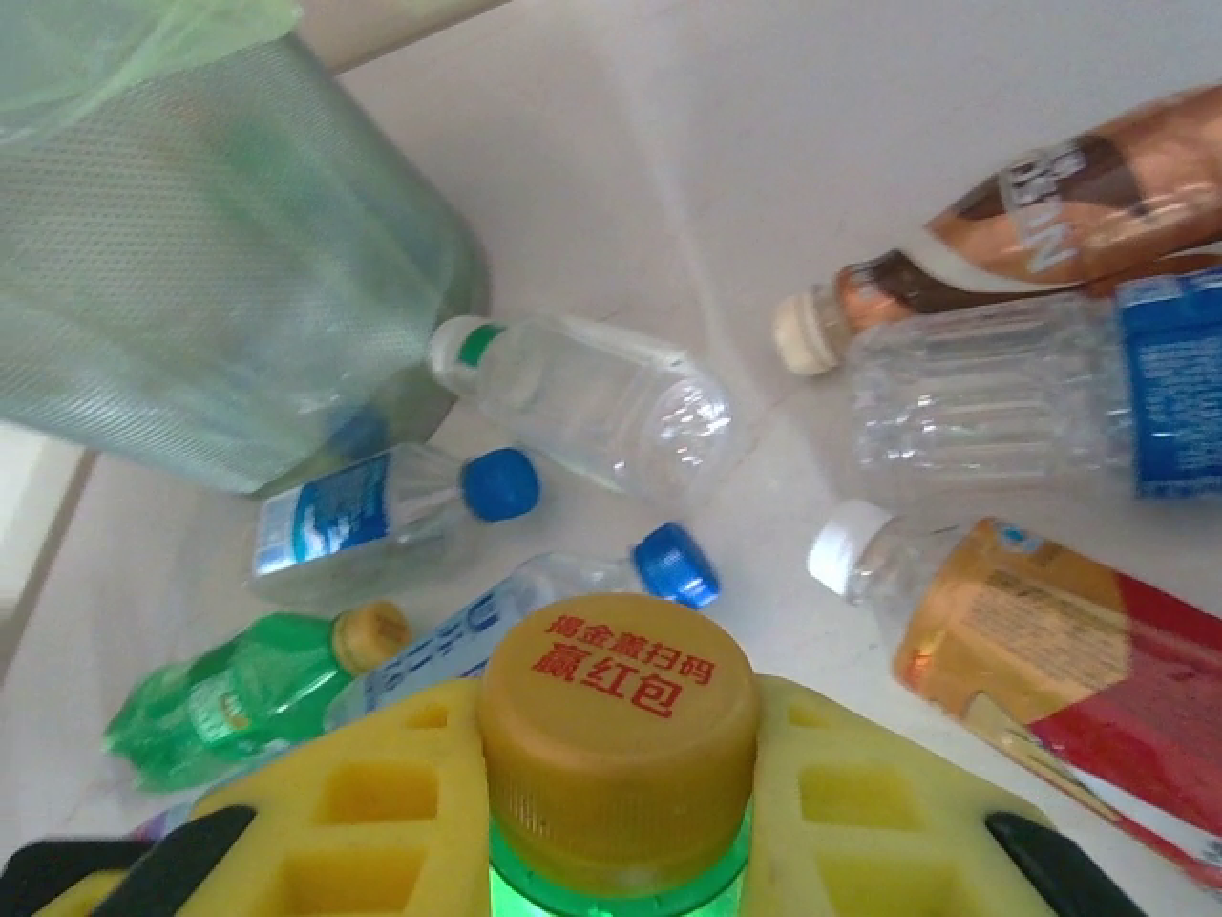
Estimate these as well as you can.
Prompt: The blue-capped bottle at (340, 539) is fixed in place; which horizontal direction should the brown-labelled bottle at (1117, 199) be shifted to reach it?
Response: Left

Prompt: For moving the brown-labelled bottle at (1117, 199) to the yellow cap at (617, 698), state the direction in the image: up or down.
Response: Down

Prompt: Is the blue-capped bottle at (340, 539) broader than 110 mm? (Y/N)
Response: N

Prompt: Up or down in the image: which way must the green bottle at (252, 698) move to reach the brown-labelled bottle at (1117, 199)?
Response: Up

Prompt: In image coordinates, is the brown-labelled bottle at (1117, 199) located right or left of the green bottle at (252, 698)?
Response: Right

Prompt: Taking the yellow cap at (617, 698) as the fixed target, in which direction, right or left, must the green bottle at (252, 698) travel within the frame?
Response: Right

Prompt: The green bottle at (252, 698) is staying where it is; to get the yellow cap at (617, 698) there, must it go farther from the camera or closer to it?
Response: Farther

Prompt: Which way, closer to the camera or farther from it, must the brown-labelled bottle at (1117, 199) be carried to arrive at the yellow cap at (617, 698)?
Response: Closer

